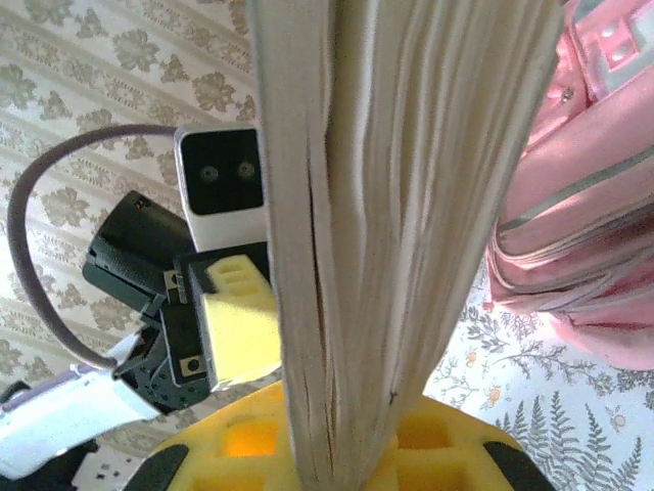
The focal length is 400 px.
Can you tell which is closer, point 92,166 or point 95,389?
point 95,389

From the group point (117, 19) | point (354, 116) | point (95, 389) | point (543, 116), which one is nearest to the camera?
point (354, 116)

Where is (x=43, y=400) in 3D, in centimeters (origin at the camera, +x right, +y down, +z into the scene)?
(-24.3, 13.2, 33.5)

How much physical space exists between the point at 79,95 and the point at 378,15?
74.9cm

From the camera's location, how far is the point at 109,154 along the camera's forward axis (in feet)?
2.164

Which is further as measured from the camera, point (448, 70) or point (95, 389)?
point (95, 389)

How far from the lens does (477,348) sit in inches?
17.94

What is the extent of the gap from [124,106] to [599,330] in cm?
71.1

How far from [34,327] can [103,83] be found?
17.05 inches

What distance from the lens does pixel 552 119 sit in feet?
1.357

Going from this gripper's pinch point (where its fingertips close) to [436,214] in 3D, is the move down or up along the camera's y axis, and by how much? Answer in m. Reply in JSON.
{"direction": "up", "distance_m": 0.040}

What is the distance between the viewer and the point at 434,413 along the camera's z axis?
0.072 m

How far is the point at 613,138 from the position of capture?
0.310 meters

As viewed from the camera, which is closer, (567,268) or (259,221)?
(259,221)

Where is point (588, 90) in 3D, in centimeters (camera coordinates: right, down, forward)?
(24.8, -14.8, 37.9)

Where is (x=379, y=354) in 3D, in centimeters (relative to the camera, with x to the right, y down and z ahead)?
(0.8, 1.7, 6.3)

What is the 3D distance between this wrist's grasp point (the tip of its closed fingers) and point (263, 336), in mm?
54

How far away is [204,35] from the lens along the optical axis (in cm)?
66.1

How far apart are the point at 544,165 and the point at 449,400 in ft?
0.912

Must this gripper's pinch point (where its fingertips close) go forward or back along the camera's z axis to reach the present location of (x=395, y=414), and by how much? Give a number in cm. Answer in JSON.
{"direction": "back", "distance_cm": 2.8}

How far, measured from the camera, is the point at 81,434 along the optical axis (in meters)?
0.331

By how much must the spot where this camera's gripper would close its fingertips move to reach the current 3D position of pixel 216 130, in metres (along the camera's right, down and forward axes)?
(-0.056, -0.091, 0.099)

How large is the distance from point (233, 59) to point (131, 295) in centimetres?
53.5

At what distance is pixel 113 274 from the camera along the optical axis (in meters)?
0.258

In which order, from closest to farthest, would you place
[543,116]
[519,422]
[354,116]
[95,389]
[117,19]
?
[354,116]
[95,389]
[519,422]
[543,116]
[117,19]

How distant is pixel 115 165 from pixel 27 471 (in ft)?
1.532

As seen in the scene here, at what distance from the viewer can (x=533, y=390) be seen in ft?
1.196
